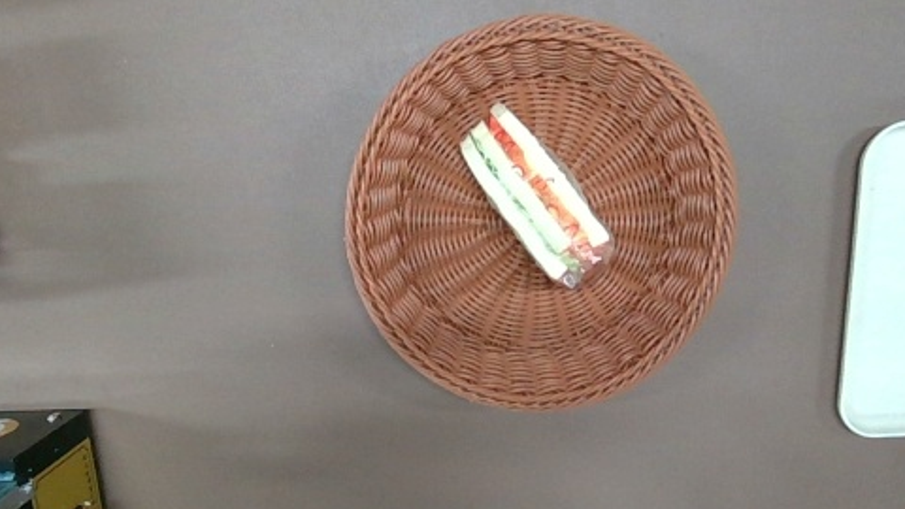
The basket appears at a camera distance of 60cm.
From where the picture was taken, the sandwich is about 51cm away.
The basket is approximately 29cm in width.
